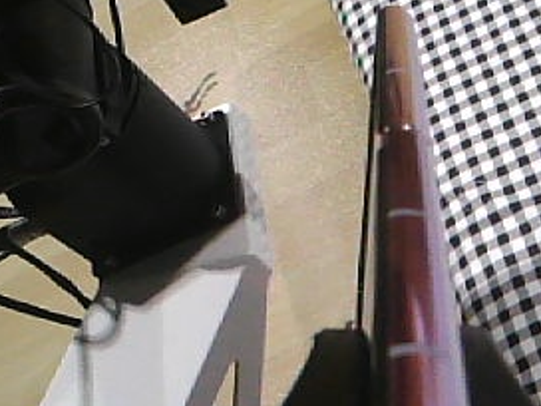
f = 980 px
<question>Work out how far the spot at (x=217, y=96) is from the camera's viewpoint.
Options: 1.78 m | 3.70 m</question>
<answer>1.78 m</answer>
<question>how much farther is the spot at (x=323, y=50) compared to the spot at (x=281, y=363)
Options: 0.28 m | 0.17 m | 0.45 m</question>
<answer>0.28 m</answer>
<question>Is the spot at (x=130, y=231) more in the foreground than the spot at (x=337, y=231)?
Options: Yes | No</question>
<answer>Yes</answer>
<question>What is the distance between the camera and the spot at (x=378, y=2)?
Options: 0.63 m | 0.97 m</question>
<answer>0.97 m</answer>
